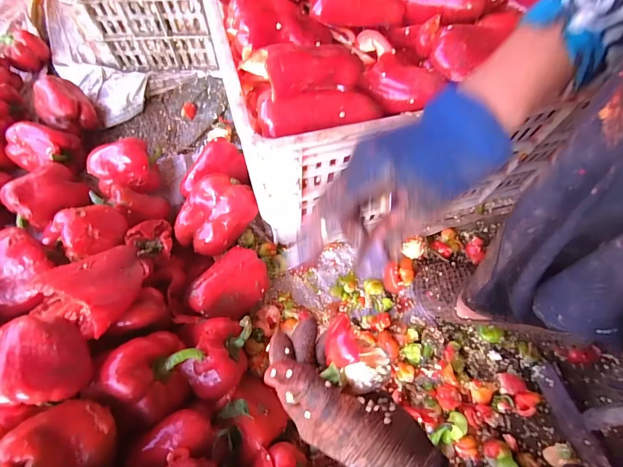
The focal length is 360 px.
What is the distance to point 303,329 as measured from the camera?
33.6 cm

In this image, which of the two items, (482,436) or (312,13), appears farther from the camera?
(482,436)

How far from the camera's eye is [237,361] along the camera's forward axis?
461 mm

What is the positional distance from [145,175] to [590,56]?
567 millimetres

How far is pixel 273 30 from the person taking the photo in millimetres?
392

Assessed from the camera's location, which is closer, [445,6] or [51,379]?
[51,379]

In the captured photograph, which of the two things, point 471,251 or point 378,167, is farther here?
point 471,251

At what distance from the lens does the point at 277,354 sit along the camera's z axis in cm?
32.5

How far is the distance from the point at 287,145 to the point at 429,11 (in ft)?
0.888

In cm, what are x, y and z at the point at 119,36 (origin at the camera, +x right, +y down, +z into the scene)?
(-36.9, -37.9, 68.4)

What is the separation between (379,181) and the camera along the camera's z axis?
0.768 ft

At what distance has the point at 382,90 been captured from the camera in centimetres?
39.2

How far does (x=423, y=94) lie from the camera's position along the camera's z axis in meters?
0.378

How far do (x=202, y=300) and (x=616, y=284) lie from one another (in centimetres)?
42.3

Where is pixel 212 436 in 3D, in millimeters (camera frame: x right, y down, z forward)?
(-108, 221, 390)

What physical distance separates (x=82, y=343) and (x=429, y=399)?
1.448 feet

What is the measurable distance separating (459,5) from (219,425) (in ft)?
1.837

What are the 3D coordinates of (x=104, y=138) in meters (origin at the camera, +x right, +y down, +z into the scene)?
(-0.395, -0.180, 0.676)

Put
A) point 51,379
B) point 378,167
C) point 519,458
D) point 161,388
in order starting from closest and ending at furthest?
point 378,167 → point 51,379 → point 161,388 → point 519,458

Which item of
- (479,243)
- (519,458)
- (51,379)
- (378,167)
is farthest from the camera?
(479,243)

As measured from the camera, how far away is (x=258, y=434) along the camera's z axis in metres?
0.431

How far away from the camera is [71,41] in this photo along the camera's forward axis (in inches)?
30.36

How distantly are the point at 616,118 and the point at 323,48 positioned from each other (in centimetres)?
25.5
